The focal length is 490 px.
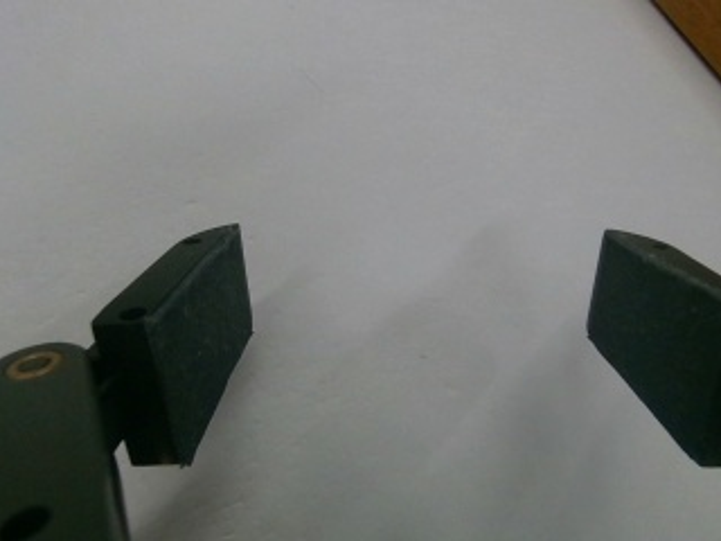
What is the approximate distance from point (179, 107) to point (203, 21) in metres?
0.035

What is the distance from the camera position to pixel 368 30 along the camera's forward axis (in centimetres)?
16.1

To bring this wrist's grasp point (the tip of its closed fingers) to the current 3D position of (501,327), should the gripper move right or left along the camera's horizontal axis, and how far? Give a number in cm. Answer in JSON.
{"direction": "right", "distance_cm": 2.5}

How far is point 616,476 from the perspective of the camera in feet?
0.355

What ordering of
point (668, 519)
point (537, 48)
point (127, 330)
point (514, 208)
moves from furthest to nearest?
point (537, 48) → point (514, 208) → point (668, 519) → point (127, 330)

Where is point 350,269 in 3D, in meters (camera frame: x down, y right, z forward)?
(0.000, -0.002, 0.123)

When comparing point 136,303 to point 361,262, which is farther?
point 361,262

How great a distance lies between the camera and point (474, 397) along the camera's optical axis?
0.112 m

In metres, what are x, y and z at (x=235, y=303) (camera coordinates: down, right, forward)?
(0.006, -0.024, 0.094)

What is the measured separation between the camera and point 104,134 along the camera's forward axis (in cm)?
13.3

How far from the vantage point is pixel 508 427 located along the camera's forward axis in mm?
110

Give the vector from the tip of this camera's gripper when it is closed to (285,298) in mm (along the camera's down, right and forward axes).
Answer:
(11, -29, 11)

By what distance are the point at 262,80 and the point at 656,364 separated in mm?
126

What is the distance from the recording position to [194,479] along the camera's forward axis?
0.100 metres

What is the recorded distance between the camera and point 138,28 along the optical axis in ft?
0.492

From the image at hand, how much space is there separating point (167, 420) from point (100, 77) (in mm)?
112

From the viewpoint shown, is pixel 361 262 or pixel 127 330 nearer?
pixel 127 330

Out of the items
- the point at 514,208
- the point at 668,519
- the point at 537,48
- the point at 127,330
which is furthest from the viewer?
the point at 537,48

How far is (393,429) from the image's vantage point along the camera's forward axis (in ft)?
0.353

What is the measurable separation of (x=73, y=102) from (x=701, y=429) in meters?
0.161

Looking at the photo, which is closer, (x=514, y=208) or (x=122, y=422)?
(x=122, y=422)

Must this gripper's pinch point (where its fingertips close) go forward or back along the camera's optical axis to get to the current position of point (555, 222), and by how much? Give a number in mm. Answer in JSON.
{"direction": "forward", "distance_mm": 29}

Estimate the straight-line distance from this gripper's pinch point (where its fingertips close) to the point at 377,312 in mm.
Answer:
20

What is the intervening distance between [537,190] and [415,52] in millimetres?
61

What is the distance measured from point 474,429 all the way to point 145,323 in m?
0.075

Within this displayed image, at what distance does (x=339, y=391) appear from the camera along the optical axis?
0.110 meters

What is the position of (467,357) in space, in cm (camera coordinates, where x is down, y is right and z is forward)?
(2.1, 2.6, 11.7)
